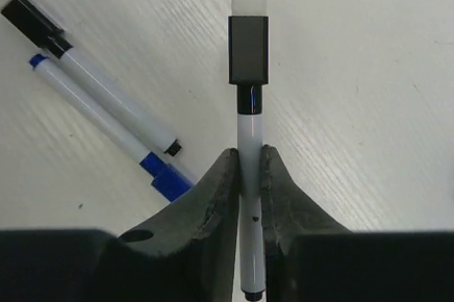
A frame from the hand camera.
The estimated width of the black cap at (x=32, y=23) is 1.2cm.
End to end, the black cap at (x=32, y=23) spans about 3.2cm.
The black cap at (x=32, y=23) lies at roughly 18.4cm from the camera.
